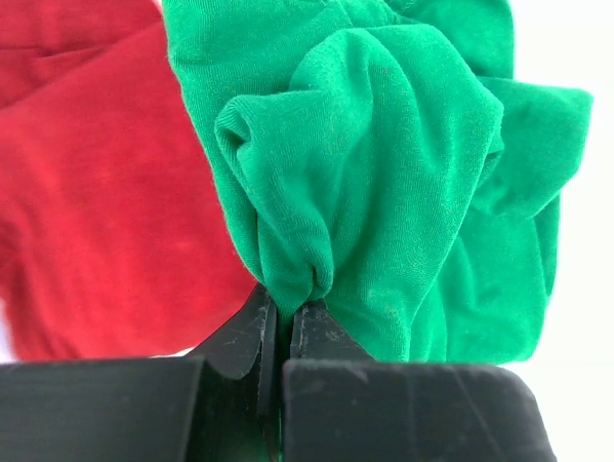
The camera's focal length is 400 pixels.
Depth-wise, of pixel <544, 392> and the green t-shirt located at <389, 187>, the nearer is the green t-shirt located at <389, 187>.
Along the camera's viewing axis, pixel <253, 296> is 11.3 centimeters out.
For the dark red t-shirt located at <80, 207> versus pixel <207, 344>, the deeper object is the dark red t-shirt located at <80, 207>.
